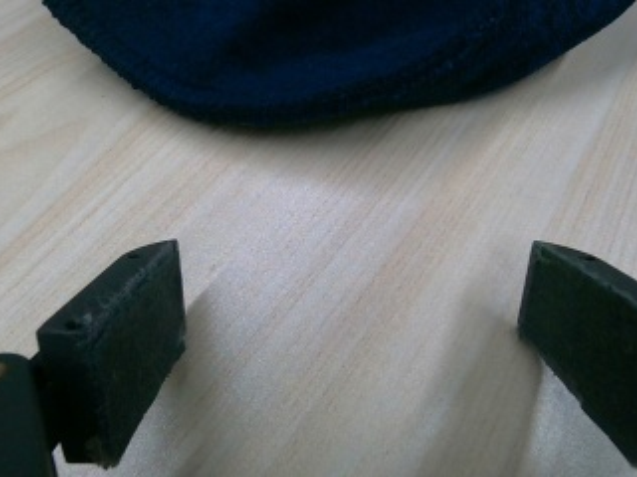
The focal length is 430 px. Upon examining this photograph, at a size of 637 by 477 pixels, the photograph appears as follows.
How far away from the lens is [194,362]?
0.10 meters

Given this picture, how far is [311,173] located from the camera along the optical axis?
125 millimetres

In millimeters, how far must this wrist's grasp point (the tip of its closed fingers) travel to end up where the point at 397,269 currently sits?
12

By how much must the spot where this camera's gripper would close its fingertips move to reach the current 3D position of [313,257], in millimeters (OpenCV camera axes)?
(-10, -3, -1)

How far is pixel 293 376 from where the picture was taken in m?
0.10

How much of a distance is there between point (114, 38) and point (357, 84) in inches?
2.95

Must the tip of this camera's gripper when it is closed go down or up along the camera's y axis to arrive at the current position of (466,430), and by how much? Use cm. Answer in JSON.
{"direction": "down", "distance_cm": 3.4}

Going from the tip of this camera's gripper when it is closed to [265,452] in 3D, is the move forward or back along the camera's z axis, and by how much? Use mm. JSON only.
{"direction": "back", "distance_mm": 22}

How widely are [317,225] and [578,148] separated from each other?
84 millimetres

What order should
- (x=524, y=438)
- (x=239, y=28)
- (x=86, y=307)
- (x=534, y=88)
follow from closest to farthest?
(x=86, y=307) → (x=524, y=438) → (x=239, y=28) → (x=534, y=88)

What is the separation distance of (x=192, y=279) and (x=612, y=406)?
0.09 metres

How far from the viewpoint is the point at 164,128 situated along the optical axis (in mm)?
133

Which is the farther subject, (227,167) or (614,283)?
(227,167)

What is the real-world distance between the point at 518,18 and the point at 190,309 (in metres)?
0.12

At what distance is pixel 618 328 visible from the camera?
6.8cm

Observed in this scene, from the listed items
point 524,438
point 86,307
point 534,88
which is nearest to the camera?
point 86,307

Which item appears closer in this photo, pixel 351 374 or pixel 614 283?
pixel 614 283

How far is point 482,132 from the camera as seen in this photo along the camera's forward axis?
5.27 inches

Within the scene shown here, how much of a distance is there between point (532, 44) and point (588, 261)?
8.1cm

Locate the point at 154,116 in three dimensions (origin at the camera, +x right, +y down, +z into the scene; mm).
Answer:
(-52, -38, 135)

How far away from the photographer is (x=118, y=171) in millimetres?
125

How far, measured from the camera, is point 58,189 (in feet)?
0.40

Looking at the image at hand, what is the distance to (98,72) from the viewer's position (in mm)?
143

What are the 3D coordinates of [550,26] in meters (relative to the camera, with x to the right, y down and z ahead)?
(0.068, -0.062, 0.126)

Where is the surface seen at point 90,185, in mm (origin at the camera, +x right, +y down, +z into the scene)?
(-65, -15, 123)

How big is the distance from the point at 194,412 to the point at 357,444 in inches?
1.43

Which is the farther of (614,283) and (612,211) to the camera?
(612,211)
